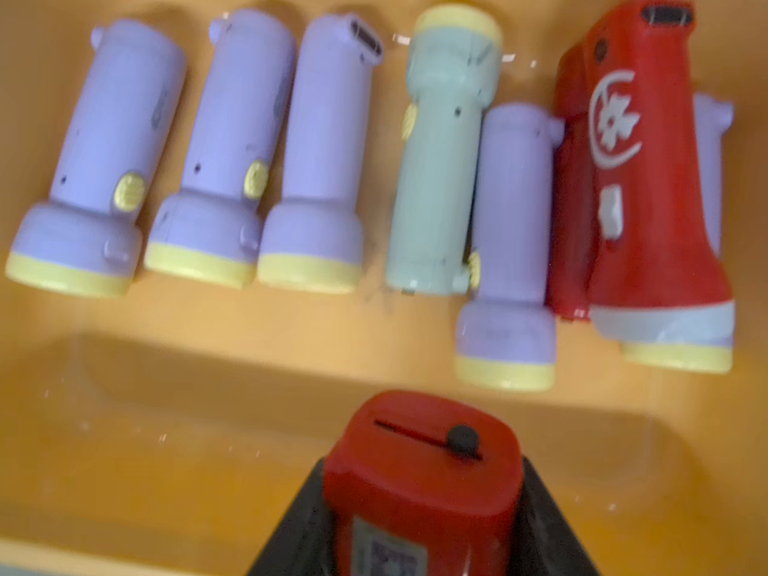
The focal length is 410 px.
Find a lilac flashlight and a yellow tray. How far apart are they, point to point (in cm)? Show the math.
Lilac flashlight: pixel (80, 239), depth ≈ 17.9 cm
Yellow tray: pixel (104, 441), depth ≈ 19.7 cm
Gap across the image ≈ 9.0 cm
Depth gap = 19.7 - 17.9 = 1.8 cm
Total distance = √(gap across the image² + depth gap²) = √(9.0² + 1.8²) = 9.2 cm
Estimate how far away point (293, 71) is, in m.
0.21
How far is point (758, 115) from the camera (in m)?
0.19
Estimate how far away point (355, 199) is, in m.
0.19
